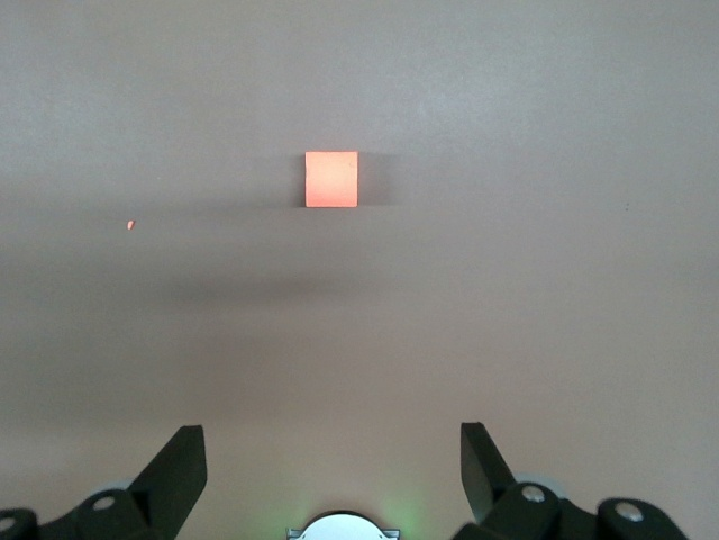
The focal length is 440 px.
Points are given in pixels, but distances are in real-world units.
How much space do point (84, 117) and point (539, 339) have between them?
668mm

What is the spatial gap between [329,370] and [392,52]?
428mm

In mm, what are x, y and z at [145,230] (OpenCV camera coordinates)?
(-290, -56, 578)

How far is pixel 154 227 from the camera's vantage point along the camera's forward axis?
0.577 metres

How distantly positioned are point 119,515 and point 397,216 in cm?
49.6

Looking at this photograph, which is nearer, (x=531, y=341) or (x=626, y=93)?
(x=626, y=93)

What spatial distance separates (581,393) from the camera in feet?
2.077

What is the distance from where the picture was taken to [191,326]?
0.615 metres

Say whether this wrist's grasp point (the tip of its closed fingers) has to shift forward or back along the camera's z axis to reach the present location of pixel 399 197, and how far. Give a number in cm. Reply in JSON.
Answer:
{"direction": "forward", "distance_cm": 39.7}

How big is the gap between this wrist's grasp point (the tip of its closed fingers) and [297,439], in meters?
0.544

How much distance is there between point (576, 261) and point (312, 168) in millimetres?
369

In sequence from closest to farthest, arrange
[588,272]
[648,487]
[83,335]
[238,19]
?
[238,19]
[588,272]
[83,335]
[648,487]

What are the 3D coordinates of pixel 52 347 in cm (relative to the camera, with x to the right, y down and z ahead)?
(-45.2, 11.0, 62.7)

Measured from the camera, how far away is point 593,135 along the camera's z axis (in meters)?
0.535

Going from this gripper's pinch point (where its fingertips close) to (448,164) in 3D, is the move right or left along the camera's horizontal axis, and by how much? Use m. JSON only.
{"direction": "right", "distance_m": 0.120}

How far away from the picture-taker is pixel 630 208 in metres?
0.559

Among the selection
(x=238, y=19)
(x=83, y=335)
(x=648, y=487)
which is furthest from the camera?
(x=648, y=487)

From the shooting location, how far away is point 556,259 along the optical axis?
1.900 feet

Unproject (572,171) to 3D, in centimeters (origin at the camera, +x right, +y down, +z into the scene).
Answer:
(26.6, -12.7, 54.7)

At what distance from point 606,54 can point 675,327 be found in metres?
0.379

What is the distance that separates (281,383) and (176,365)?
0.154 meters

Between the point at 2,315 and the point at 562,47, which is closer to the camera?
the point at 562,47

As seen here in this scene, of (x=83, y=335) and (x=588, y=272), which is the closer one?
(x=588, y=272)

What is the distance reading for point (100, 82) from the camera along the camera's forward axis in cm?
52.8

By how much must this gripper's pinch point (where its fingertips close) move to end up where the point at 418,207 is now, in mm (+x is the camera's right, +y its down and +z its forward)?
(83, -143, 400)

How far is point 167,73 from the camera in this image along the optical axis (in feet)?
1.721

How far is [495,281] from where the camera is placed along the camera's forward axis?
1.933 feet
